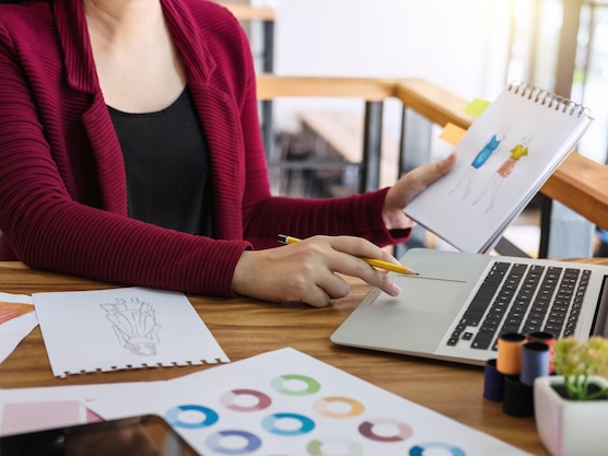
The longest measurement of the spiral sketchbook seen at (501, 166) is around twenty-two centimetres.
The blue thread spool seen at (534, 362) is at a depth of one hundred twenty-one centimetres.
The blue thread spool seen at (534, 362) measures two centimetres across.
